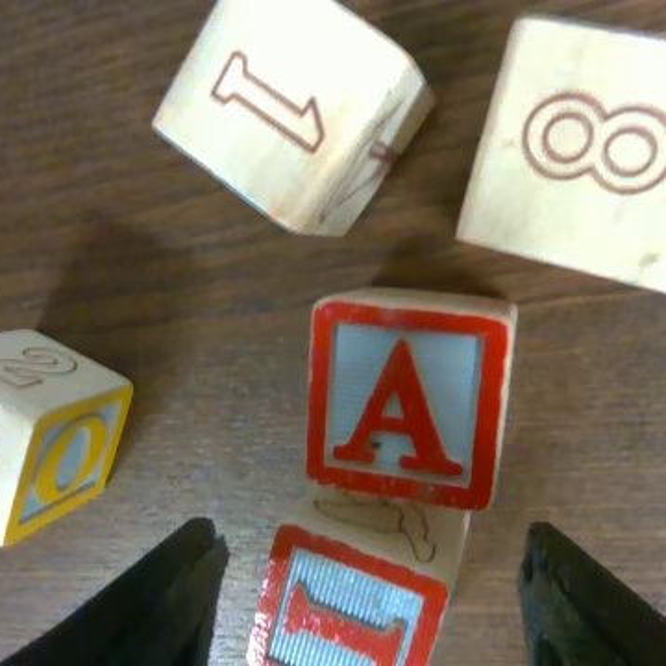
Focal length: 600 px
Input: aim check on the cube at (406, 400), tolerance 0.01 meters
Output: no
